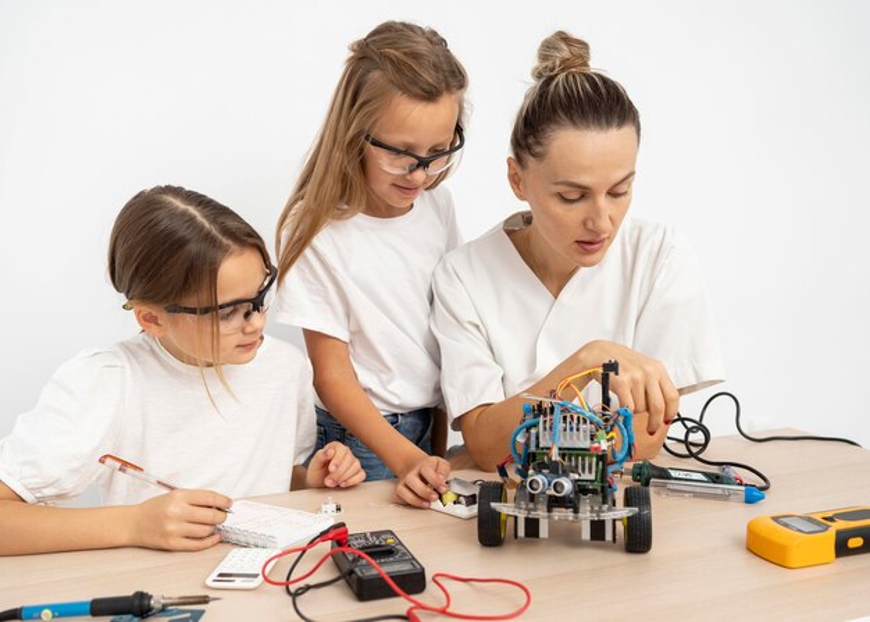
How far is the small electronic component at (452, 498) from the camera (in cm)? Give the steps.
Opposite edges: (430, 504), (477, 503)
Physical span across the line of sight ≈ 7.0 cm
Span in the image = sqrt((477 - 430)^2 + (504 - 503)^2) = 47 px
Focal length ≈ 920 px
Depth = focal length * physical span / span in the image = 920 * 7.0 / 47 = 137.0 cm
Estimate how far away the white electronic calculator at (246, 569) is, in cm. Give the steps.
Opposite edges: (204, 584), (278, 551)
Physical span across the line of sight ≈ 10.0 cm
Span in the image = sqrt((278 - 204)^2 + (584 - 551)^2) = 81 px
Depth = focal length * physical span / span in the image = 920 * 10.0 / 81 = 113.6 cm
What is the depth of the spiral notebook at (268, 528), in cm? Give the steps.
Opposite edges: (227, 511), (327, 529)
Physical span across the line of sight ≈ 14.2 cm
Span in the image = sqrt((327 - 227)^2 + (529 - 511)^2) = 102 px
Depth = focal length * physical span / span in the image = 920 * 14.2 / 102 = 128.1 cm
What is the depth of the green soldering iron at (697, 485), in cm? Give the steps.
Opposite edges: (630, 471), (764, 491)
Physical span across the line of sight ≈ 20.8 cm
Span in the image = sqrt((764 - 630)^2 + (491 - 471)^2) = 135 px
Depth = focal length * physical span / span in the image = 920 * 20.8 / 135 = 141.7 cm
